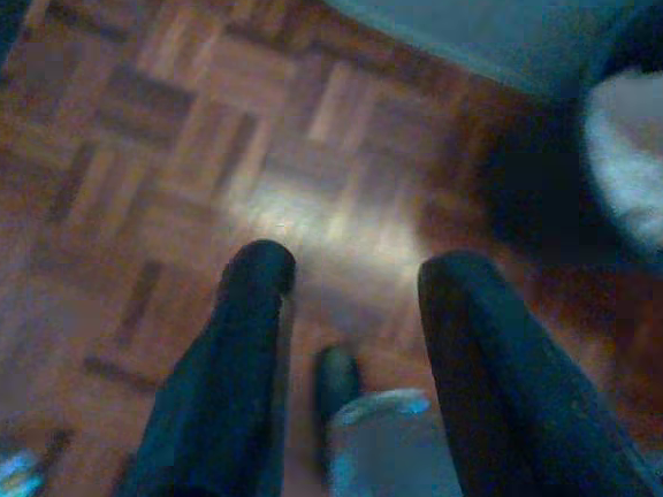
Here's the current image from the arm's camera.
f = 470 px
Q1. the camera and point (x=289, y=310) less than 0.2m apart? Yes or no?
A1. yes

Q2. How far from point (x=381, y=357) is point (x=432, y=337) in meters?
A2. That's roughly 0.565m.

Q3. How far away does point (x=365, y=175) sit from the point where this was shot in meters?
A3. That's 0.668m.

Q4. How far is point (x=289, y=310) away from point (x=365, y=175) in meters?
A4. 0.599m

